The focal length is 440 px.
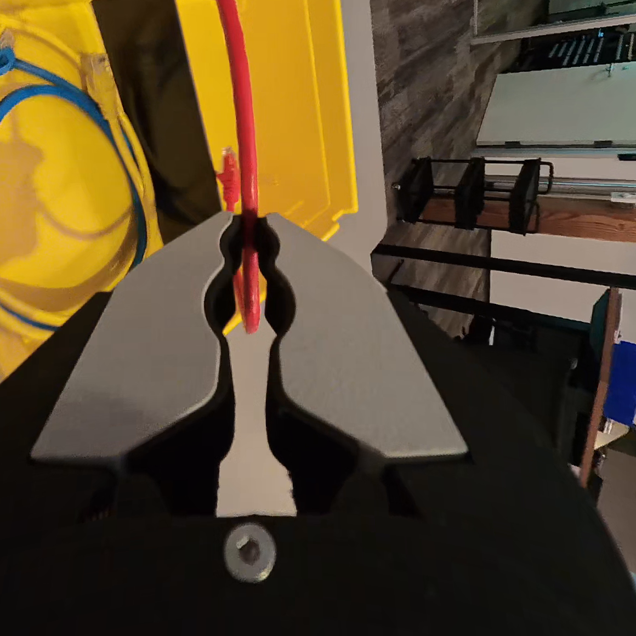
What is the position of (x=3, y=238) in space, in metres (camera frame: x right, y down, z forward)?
(-0.183, -0.047, 0.229)

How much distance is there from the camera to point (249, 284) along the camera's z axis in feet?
0.459

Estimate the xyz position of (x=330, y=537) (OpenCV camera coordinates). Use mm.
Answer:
(1, 24, 57)

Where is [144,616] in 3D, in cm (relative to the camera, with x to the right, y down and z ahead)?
(-1.8, 3.0, 4.9)

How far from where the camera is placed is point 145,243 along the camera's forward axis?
0.297m

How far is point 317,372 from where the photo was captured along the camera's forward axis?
8.0 centimetres

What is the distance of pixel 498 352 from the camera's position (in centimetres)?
125.8

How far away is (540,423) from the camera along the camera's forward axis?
1.308m

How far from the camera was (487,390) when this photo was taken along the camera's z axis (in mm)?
82

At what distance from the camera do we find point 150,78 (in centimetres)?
24.1

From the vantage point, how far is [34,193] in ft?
0.776

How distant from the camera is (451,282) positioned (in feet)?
13.842
